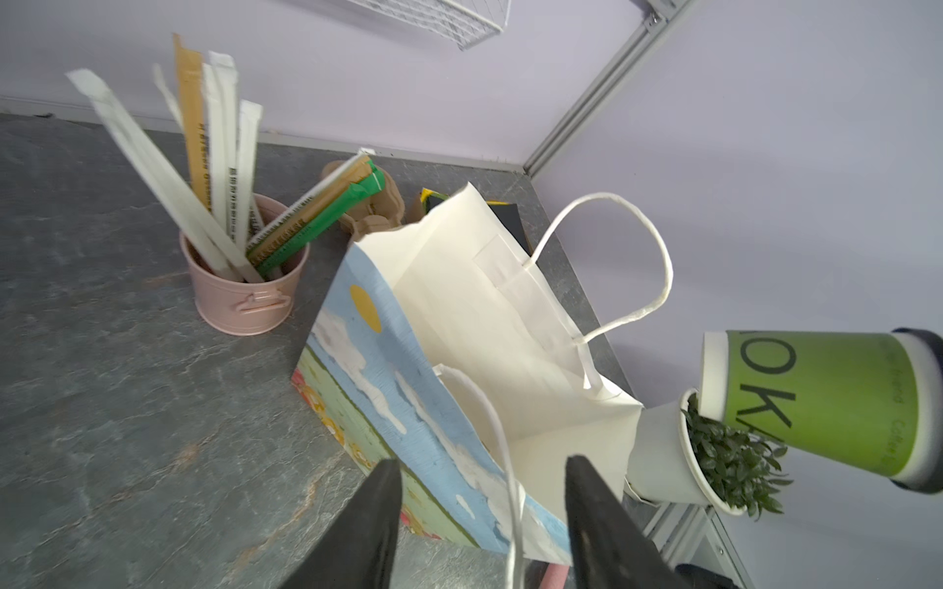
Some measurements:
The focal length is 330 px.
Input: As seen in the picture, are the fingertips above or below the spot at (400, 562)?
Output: above
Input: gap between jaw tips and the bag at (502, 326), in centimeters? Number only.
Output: 18.6
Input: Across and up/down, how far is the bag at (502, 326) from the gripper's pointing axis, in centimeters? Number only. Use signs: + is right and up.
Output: [2.4, -6.2]
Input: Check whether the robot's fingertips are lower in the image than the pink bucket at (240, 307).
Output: yes
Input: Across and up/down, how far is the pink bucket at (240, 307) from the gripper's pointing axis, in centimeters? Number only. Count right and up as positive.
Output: [-21.2, -6.0]
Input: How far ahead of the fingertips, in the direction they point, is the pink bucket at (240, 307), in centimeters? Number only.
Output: 20.3
